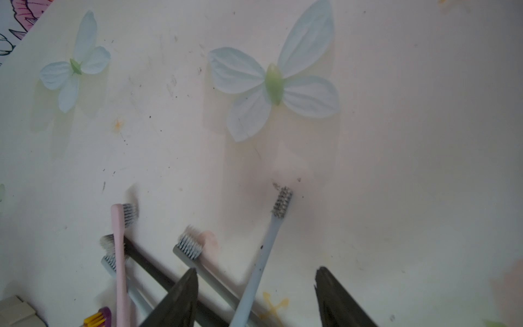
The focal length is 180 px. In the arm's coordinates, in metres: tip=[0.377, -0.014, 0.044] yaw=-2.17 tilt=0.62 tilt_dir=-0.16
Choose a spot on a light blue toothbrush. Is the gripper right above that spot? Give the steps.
Light blue toothbrush: at (265, 254)
Spot straight below the gripper: (274, 250)
Error right in the picture ~ -0.006 m
Error up in the picture ~ -0.004 m
Picture right, in the arm's axes = (cos(yaw), sin(yaw)) = (cos(-2.17), sin(-2.17)) = (-0.564, -0.826)
Picture up, in the arm's axes = (-sin(yaw), cos(yaw)) = (0.826, -0.564)
Move = error right * picture right + error up * picture up = -0.006 * (-0.564, -0.826) + (-0.004) * (0.826, -0.564) = (0.000, 0.007) m
New position = tip + move = (0.377, -0.014) + (0.000, 0.007) = (0.377, -0.007) m
Length of the move = sqrt(0.000**2 + 0.007**2) = 0.007 m
Lined up (within 0.02 m)? 0.007 < 0.02, so yes
